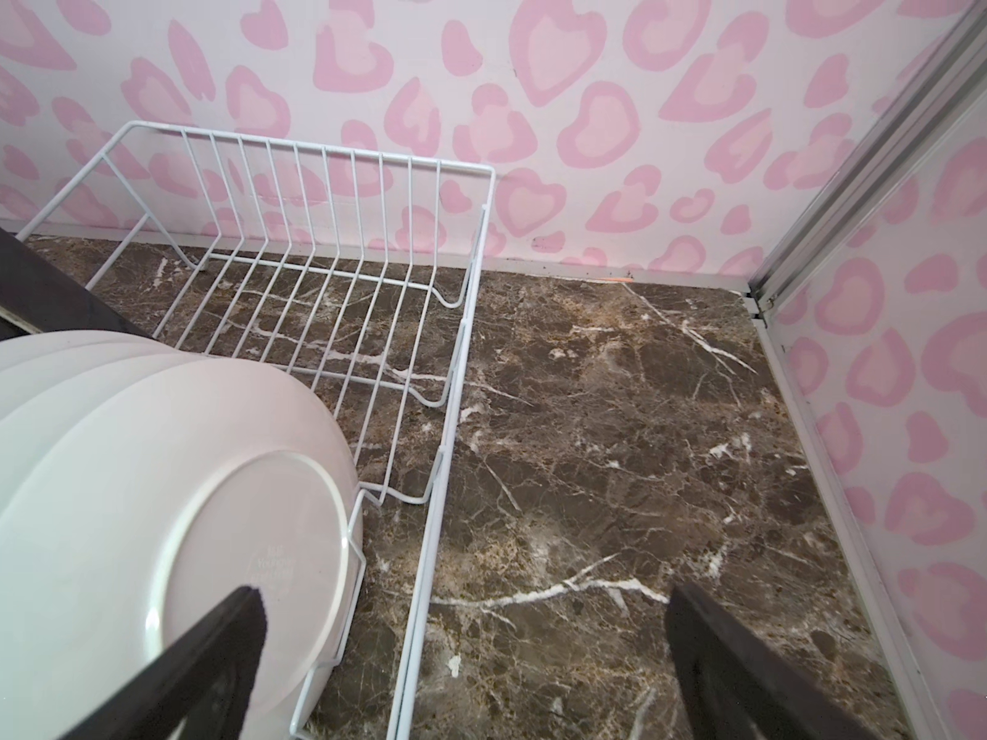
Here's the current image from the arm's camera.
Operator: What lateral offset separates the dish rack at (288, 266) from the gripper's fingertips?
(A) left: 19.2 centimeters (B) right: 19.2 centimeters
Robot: A
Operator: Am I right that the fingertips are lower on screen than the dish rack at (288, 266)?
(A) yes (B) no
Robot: A
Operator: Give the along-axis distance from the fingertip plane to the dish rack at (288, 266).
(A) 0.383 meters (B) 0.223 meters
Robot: A
